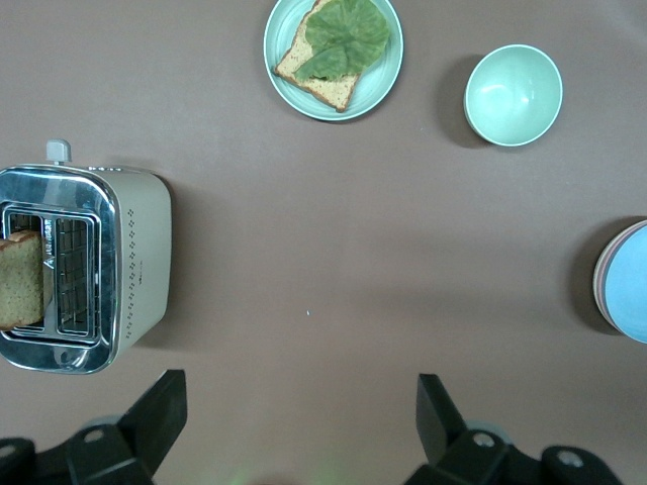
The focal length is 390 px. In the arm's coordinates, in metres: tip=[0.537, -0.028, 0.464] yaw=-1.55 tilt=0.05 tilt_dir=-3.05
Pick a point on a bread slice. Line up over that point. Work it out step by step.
Bread slice: at (21, 252)
Going straight down, the gripper lands at: (319, 246)
Error right in the picture ≈ -0.330 m
Error up in the picture ≈ 0.027 m
Picture right, in the arm's axes = (cos(yaw), sin(yaw)) = (cos(-1.55), sin(-1.55)) = (0.021, -1.000)
Picture up, in the arm's axes = (-sin(yaw), cos(yaw)) = (1.000, 0.021)
Move = error right × picture right + error up × picture up = -0.330 × (0.021, -1.000) + 0.027 × (1.000, 0.021) = (0.020, 0.331) m
Goal = tip + move = (0.537, -0.028) + (0.020, 0.331) = (0.557, 0.303) m
Distance to move = √(0.020² + 0.331²) = 0.332 m
Lined up before the move (within 0.02 m)? 0.332 ≥ 0.02, so no
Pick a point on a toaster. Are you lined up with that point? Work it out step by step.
Toaster: at (102, 217)
Going straight down, the gripper lands at: (319, 246)
Error right in the picture ≈ -0.241 m
Error up in the picture ≈ 0.063 m
Picture right, in the arm's axes = (cos(yaw), sin(yaw)) = (cos(-1.55), sin(-1.55)) = (0.021, -1.000)
Picture up, in the arm's axes = (-sin(yaw), cos(yaw)) = (1.000, 0.021)
Move = error right × picture right + error up × picture up = -0.241 × (0.021, -1.000) + 0.063 × (1.000, 0.021) = (0.058, 0.242) m
Goal = tip + move = (0.537, -0.028) + (0.058, 0.242) = (0.595, 0.214) m
Distance to move = √(0.058² + 0.242²) = 0.249 m
Lined up (within 0.02 m)? 0.249 ≥ 0.02, so no
